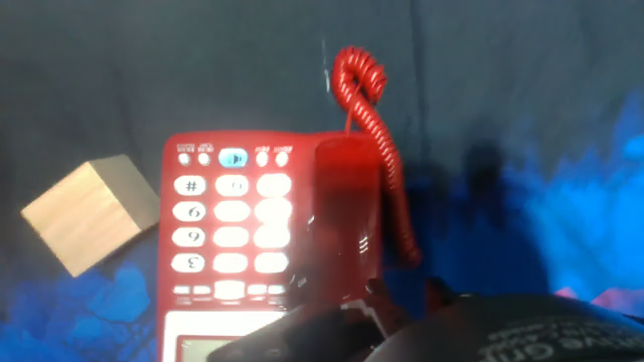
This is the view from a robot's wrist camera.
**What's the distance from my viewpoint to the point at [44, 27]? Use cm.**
35cm

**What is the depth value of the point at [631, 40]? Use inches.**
14in

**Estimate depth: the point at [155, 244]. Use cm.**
37cm

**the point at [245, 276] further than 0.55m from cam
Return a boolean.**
False

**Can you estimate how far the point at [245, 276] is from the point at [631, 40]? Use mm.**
341mm

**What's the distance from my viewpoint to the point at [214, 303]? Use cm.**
33cm

